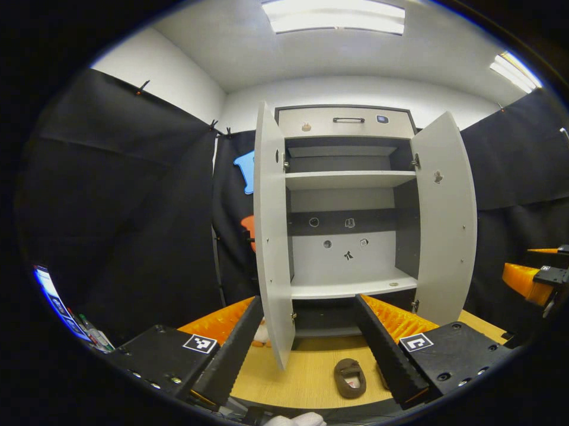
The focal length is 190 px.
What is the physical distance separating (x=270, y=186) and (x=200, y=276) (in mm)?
841

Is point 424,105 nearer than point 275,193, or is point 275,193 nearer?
point 275,193

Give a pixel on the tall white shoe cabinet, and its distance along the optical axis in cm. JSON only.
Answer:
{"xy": [344, 207], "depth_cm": 78.9}

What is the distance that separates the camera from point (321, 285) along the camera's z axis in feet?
2.094

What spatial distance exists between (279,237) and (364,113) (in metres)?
0.559

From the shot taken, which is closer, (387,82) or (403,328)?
(403,328)

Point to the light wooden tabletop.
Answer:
[308,378]

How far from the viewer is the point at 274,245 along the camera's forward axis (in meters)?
0.413

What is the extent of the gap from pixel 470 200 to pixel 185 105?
1.748 m

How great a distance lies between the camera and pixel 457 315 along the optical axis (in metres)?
0.241

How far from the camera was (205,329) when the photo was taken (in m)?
0.089

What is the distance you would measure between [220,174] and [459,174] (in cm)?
118.8

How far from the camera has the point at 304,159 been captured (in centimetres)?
80.4

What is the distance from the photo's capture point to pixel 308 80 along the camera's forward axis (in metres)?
1.485

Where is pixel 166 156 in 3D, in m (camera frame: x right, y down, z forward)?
(-0.588, -0.308, 0.761)

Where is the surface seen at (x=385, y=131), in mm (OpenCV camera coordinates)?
(335, -327, 527)

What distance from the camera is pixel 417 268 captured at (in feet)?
1.683

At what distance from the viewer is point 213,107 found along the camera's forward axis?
1.465m

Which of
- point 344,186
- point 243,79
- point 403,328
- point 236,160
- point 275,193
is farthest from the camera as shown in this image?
point 243,79
